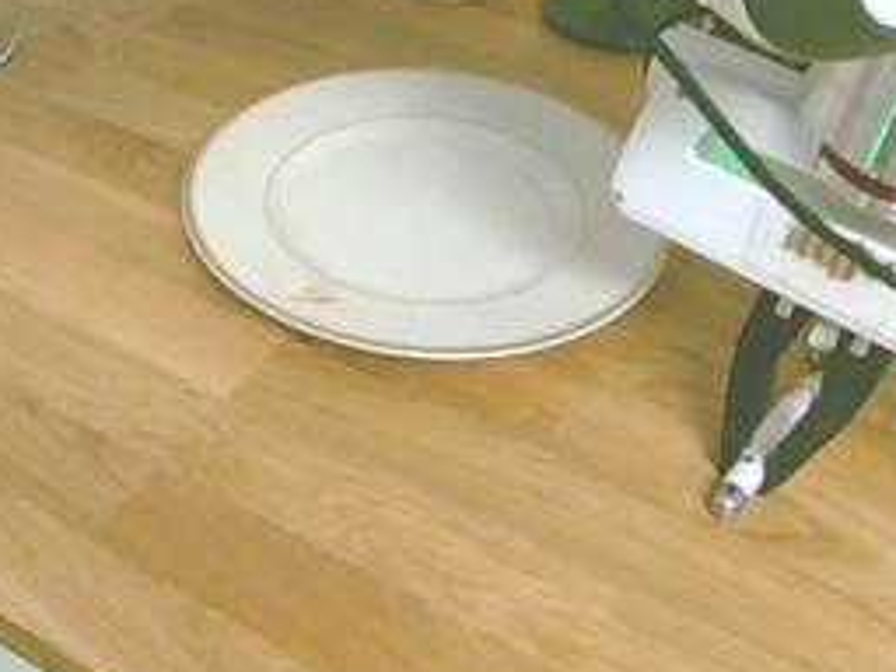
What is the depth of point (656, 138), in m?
0.542
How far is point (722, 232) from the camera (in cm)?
53.9
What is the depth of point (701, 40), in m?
0.529
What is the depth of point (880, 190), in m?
0.477
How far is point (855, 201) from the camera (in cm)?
50.1
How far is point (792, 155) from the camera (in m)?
0.508
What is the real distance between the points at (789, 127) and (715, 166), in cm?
3.4
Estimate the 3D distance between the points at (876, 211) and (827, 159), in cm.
2.7
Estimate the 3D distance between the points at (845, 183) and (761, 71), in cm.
5.7
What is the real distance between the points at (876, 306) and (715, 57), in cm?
10.9
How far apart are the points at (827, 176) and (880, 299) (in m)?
0.049
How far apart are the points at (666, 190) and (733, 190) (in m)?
0.028
